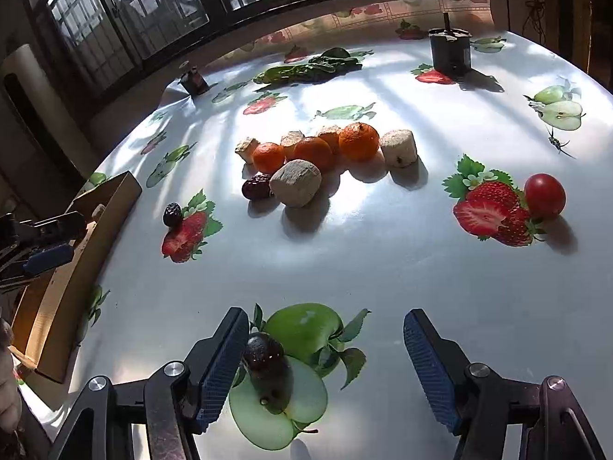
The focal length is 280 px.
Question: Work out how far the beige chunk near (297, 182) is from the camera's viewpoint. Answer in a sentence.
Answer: Relative to the camera, the beige chunk near (297, 182) sits at a depth of 20.5 centimetres.

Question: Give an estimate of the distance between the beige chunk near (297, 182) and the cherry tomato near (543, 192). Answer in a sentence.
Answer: The Euclidean distance from the beige chunk near (297, 182) to the cherry tomato near (543, 192) measures 17.6 centimetres.

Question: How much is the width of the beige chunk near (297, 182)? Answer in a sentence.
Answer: The physical width of the beige chunk near (297, 182) comes out to 3.9 centimetres.

